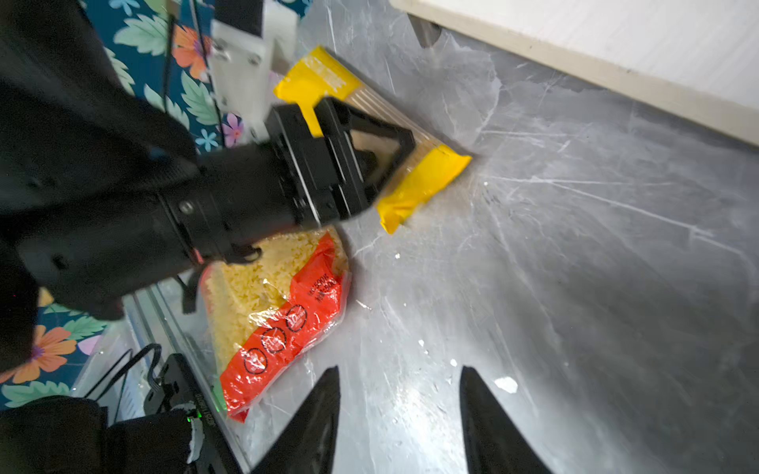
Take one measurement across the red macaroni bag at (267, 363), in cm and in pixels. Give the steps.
True size ≈ 15.5 cm
Opposite edges: (229, 415), (334, 274)
Size in pixels = sqrt((334 - 229)^2 + (415 - 274)^2) = 176 px
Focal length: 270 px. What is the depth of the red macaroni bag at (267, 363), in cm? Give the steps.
Distance from the camera = focal length * true size / size in pixels = 270 * 15.5 / 176 = 23.8 cm
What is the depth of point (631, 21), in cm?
13.9
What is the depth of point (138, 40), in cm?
37.0
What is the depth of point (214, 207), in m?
0.131
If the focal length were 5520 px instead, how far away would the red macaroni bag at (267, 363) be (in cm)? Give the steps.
Distance from the camera = focal length * true size / size in pixels = 5520 * 15.5 / 176 = 486.1 cm
